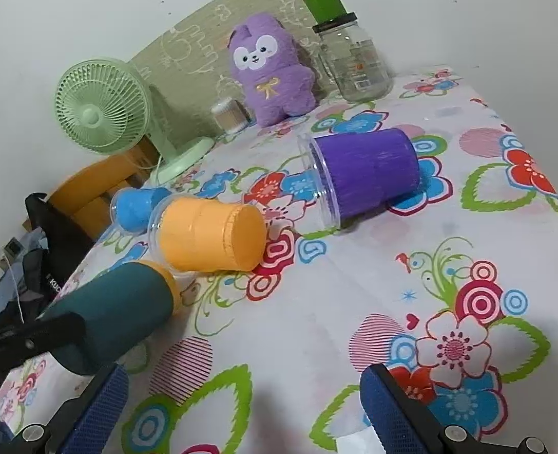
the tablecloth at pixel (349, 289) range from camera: 196 mm
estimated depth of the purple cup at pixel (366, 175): 212 mm
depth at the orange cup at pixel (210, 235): 228 mm
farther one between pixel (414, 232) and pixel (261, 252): pixel (261, 252)
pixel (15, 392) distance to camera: 293 mm
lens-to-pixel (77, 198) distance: 951 mm
